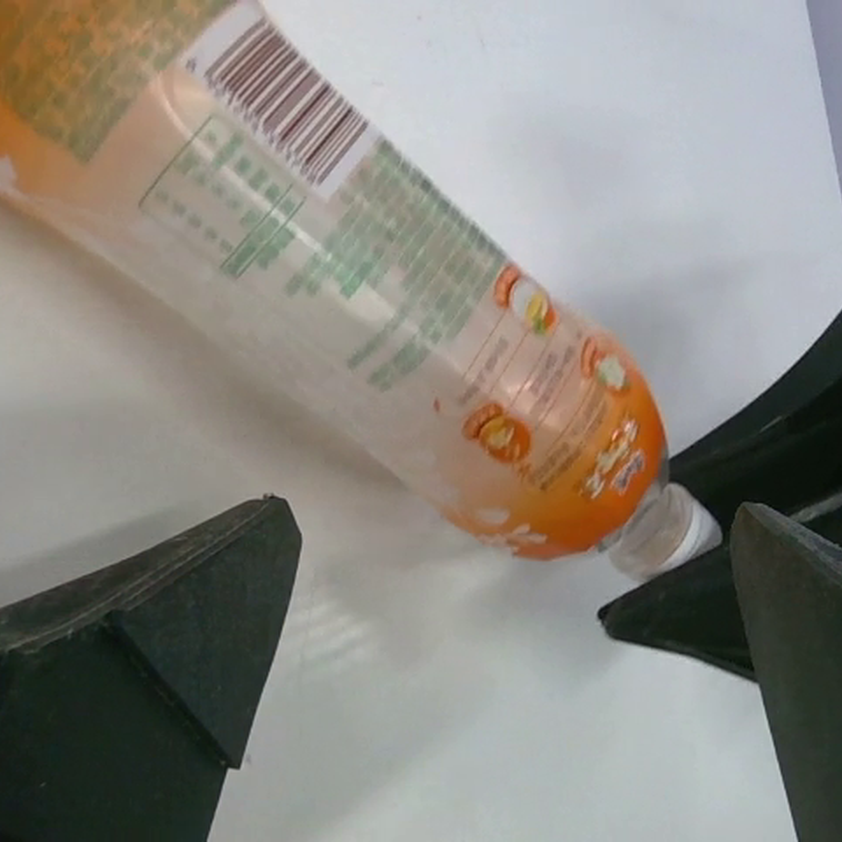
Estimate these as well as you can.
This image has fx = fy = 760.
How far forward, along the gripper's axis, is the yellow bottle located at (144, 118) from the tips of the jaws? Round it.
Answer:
4 centimeters
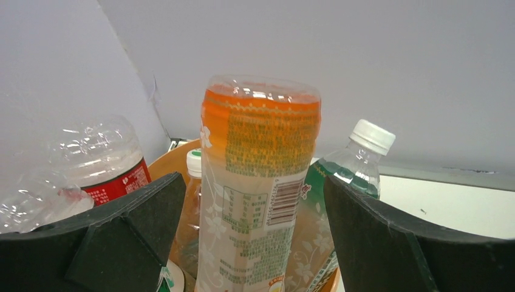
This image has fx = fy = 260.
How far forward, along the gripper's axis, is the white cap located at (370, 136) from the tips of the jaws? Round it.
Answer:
4 centimeters
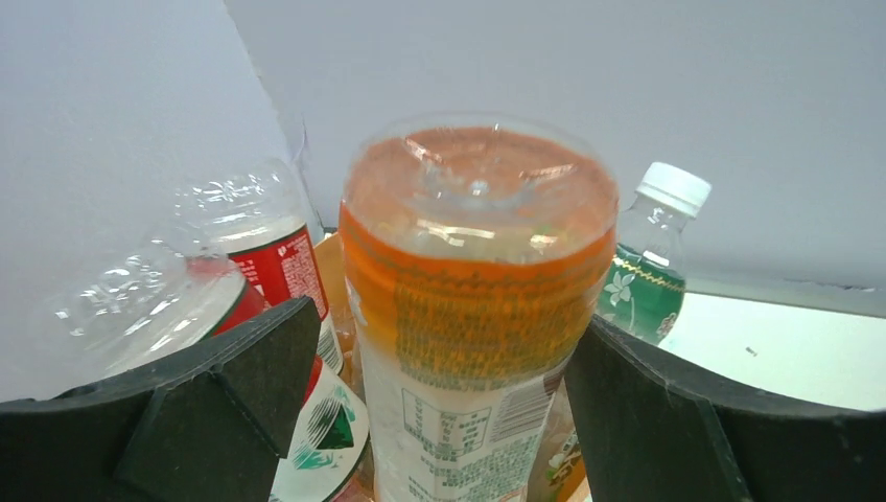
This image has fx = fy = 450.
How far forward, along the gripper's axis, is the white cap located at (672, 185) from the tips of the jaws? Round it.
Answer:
7 centimeters
